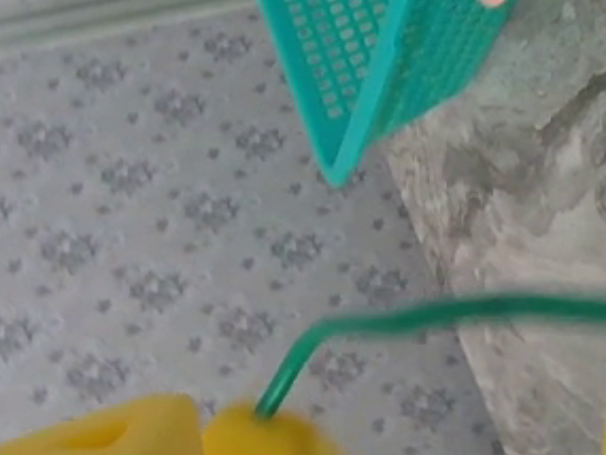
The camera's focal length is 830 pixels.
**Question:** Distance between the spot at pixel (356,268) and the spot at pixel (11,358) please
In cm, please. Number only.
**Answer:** 30

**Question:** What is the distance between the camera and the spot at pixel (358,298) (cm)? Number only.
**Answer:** 78

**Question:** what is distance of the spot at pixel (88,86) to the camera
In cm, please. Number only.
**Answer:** 84

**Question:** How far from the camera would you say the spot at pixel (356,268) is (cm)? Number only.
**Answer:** 79

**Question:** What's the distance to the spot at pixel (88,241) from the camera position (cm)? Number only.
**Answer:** 78

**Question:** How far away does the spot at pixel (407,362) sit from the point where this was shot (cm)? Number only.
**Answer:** 77

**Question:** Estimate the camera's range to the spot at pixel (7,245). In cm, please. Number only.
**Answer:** 78

